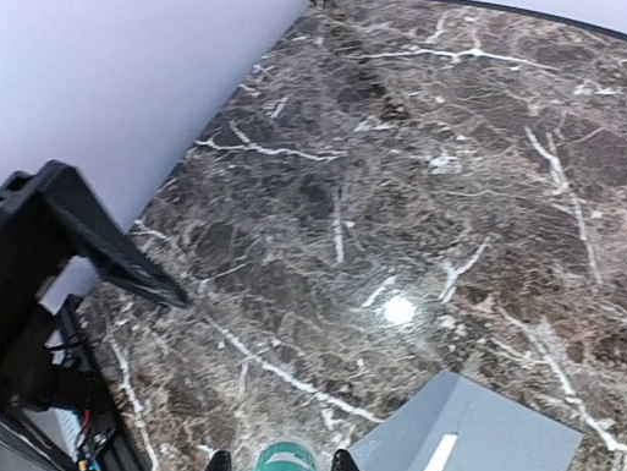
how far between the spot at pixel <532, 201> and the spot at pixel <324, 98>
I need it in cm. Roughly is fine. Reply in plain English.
The distance of the spot at pixel <532, 201> from the spot at pixel <324, 98> is about 30 cm.
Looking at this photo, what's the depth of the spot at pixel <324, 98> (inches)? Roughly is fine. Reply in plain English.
From where the picture was taken, the spot at pixel <324, 98> is about 21 in away.
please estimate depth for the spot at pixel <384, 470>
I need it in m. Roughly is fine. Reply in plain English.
The z-distance from the camera to the spot at pixel <384, 470> is 0.30 m.
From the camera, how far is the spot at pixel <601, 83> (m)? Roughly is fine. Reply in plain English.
The distance from the camera to the spot at pixel <601, 83> is 0.34 m.
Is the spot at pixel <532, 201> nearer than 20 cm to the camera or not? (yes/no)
No
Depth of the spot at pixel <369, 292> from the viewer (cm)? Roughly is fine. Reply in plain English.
From the viewpoint of this photo, the spot at pixel <369, 292> is 38 cm away.
